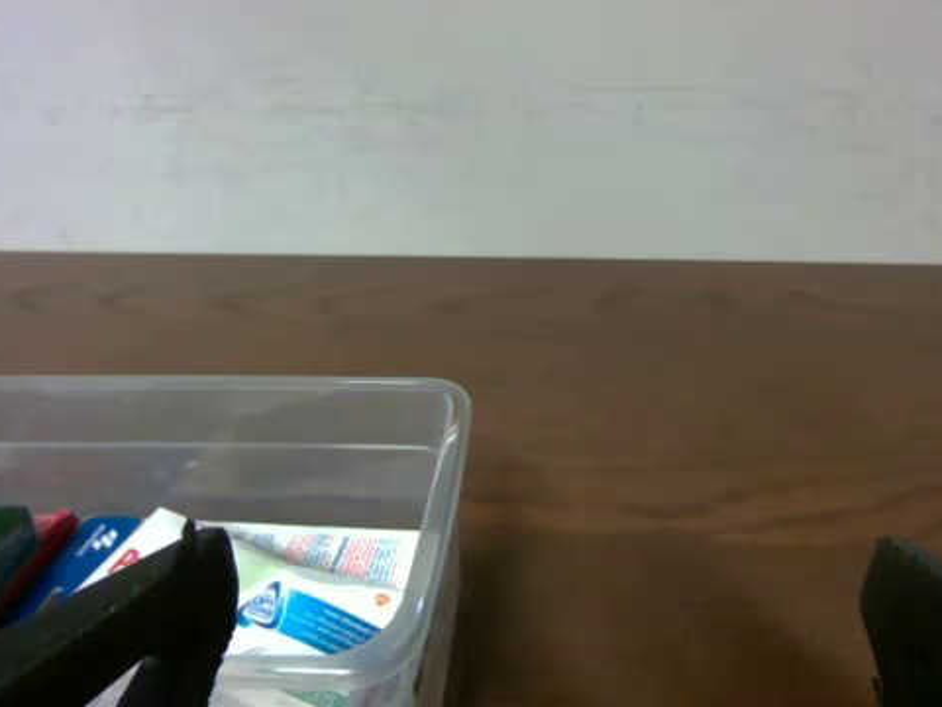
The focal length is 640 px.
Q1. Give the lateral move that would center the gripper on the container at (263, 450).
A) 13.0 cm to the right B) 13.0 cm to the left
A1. B

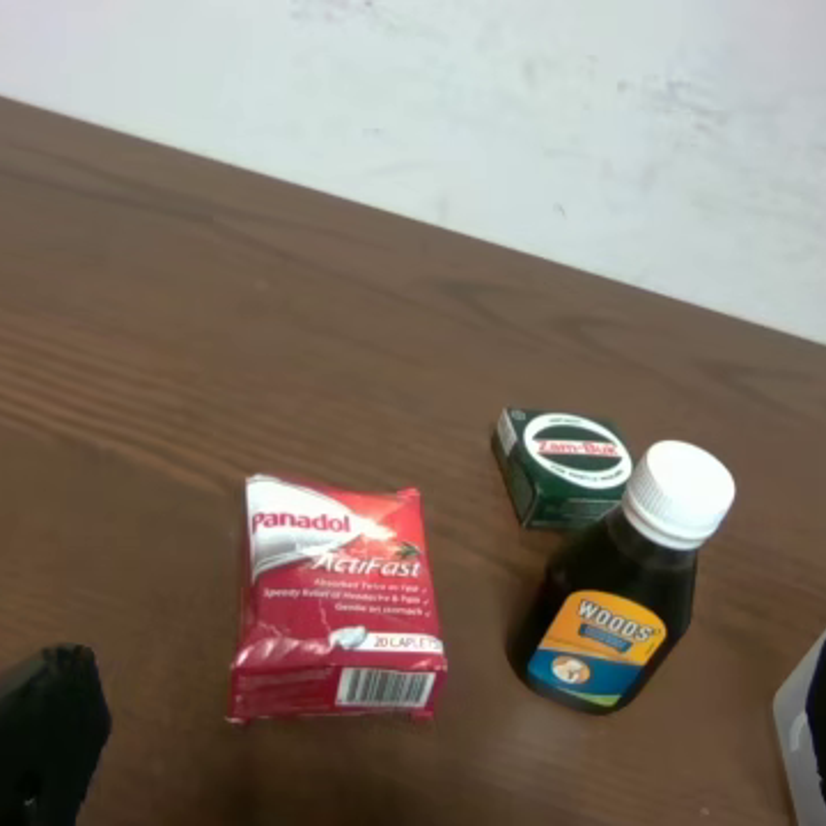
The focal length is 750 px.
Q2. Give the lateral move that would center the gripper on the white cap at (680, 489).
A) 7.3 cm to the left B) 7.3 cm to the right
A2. B

